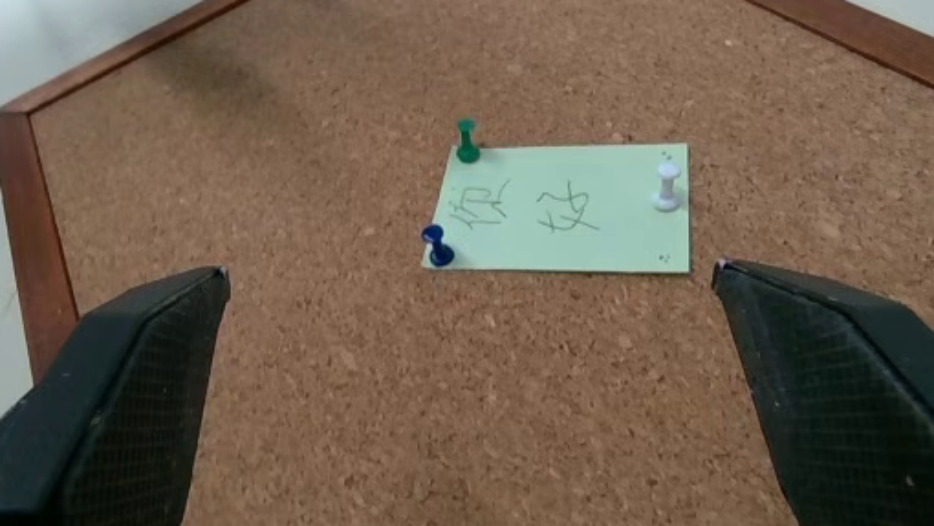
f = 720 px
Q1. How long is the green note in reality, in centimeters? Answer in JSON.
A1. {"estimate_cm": 7.5}

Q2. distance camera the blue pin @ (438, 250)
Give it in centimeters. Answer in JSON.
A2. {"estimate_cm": 21.5}

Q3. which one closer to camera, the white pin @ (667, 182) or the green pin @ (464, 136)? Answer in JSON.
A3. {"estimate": "white pin"}

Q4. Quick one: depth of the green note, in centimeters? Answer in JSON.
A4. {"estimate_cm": 21.9}

